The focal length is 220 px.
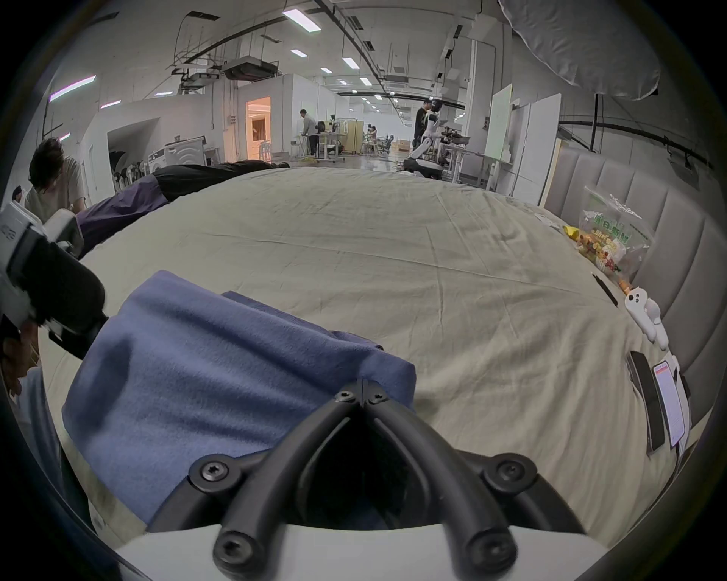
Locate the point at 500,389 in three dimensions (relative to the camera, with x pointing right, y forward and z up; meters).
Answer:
(0.104, 0.133, -0.075)

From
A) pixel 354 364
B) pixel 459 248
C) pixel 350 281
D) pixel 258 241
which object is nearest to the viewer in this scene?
pixel 354 364

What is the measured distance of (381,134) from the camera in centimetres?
544.1

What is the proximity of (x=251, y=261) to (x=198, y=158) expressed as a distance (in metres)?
2.868

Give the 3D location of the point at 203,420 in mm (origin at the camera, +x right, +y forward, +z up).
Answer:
(-103, 96, -83)

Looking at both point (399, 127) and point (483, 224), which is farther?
point (399, 127)

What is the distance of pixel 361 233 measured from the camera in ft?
1.012

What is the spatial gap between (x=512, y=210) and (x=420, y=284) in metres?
0.626

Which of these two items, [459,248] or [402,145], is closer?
[459,248]

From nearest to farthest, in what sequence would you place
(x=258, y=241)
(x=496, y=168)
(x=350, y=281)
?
(x=350, y=281)
(x=258, y=241)
(x=496, y=168)

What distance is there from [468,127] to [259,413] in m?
5.783

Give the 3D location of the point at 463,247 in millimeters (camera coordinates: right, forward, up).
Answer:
(155, 306, 68)

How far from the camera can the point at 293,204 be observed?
0.404 m

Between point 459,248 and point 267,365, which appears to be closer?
point 267,365

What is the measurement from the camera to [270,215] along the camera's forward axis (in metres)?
0.356

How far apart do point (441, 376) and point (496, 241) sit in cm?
31.5

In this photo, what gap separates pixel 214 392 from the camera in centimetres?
10.8

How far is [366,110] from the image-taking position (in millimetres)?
5062

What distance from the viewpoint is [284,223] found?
32.7 centimetres

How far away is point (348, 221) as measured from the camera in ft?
1.137

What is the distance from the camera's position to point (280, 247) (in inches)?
10.46

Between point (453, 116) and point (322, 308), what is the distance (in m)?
7.386

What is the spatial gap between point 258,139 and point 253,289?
7.906 meters
